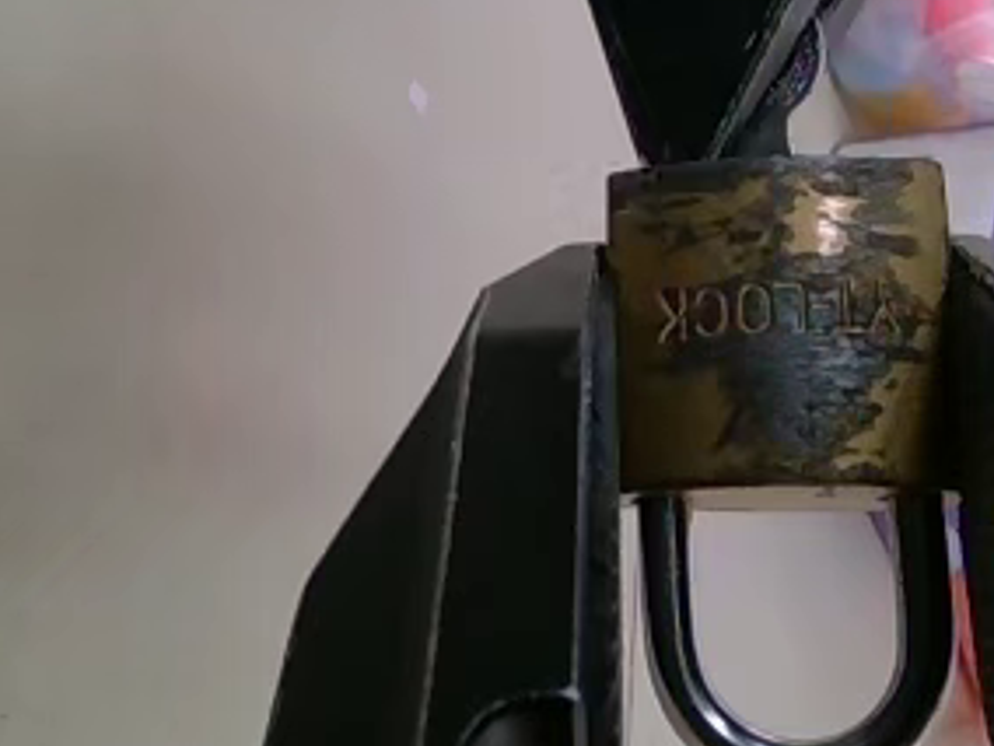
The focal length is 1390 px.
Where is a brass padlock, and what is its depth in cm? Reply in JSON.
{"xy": [778, 316], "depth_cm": 9.1}
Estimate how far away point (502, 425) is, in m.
0.074
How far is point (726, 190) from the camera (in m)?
0.093
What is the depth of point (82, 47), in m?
0.196
